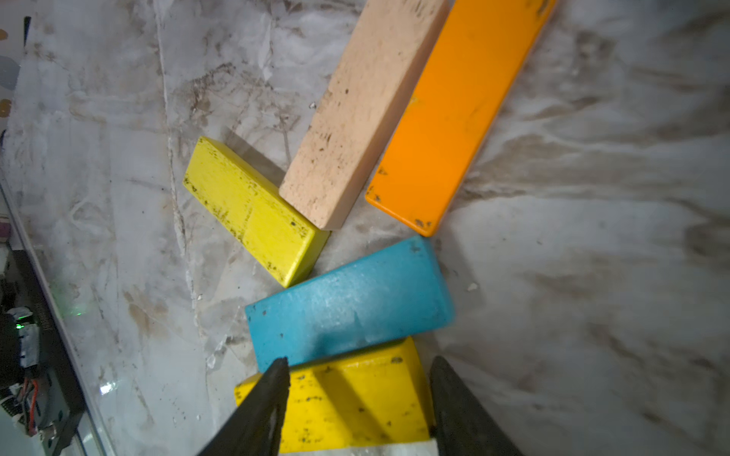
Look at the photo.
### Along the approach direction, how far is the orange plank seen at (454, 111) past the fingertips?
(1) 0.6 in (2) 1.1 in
2

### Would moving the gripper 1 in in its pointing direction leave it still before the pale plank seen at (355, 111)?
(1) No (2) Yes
2

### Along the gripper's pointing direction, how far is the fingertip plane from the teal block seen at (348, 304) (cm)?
1.2 cm.

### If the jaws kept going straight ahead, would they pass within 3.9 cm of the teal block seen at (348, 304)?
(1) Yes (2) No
1

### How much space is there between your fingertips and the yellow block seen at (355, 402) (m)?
0.009 m.

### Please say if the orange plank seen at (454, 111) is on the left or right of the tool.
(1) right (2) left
1

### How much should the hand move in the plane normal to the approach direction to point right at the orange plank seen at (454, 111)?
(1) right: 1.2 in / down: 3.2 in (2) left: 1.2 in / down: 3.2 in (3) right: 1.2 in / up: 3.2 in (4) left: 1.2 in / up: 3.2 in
3

